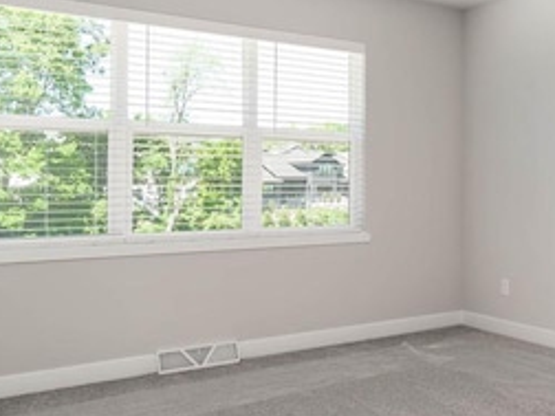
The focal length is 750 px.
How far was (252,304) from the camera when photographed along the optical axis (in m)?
4.91

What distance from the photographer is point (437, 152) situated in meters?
5.52

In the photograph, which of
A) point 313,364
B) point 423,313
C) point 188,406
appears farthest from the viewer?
point 423,313

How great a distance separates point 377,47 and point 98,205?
7.00ft

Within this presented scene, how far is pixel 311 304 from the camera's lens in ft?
16.7

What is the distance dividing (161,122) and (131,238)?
2.29ft

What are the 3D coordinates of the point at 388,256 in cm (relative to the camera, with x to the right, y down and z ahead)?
(80, 35, 536)

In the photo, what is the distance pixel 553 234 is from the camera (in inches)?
188

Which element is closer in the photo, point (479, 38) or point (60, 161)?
point (60, 161)

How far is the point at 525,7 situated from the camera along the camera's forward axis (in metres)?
4.92

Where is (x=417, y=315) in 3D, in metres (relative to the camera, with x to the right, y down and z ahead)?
(1.03, 0.79, 5.48)

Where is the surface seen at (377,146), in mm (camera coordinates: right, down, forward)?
(714, -438, 5292)

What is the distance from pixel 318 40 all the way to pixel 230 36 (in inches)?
23.9

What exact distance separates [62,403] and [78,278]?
0.66 m

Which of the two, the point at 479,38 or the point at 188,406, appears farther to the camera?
the point at 479,38

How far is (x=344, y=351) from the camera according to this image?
4959 millimetres

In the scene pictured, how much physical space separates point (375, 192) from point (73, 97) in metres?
2.05

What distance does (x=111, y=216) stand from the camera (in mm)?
4566

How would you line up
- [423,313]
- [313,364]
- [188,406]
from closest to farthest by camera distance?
[188,406] → [313,364] → [423,313]

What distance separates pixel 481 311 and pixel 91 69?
3145 mm

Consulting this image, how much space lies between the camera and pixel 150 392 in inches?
166

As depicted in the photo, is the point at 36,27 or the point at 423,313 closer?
the point at 36,27

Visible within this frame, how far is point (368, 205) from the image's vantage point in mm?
5271
